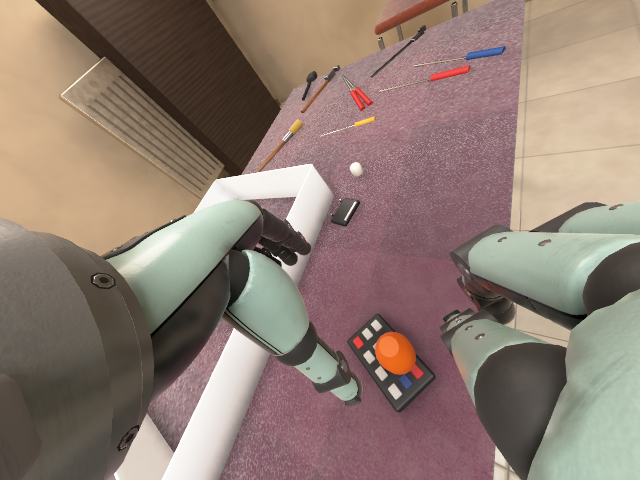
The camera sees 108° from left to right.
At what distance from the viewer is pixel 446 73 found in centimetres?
68.1

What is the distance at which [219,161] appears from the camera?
2620mm

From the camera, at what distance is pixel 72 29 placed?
1.71m

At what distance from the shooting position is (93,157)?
1.95m

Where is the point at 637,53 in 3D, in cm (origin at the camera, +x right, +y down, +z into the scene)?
(163.2, -95.8, 120.4)

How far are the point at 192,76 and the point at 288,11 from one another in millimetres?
1265

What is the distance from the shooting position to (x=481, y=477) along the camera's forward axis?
28.2cm

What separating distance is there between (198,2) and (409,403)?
3.26 m

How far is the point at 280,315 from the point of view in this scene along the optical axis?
0.09 meters

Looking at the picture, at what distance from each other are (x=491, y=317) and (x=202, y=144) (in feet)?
9.46

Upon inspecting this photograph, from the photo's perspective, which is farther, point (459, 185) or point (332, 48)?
point (332, 48)

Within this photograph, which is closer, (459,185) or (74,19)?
(459,185)

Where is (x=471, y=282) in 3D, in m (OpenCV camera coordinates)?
(0.052, 0.014, 0.080)

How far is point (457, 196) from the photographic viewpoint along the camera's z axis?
0.48 metres

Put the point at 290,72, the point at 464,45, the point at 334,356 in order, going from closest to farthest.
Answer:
the point at 334,356
the point at 464,45
the point at 290,72

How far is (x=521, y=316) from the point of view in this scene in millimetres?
921

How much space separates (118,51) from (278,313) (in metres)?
2.63

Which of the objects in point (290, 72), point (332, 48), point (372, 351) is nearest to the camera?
point (372, 351)

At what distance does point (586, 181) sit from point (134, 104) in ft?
10.01

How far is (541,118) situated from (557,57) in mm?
529

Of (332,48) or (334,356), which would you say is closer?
(334,356)

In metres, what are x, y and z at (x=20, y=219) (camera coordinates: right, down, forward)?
(-2.144, -0.147, 1.677)

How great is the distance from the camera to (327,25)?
2.44 m
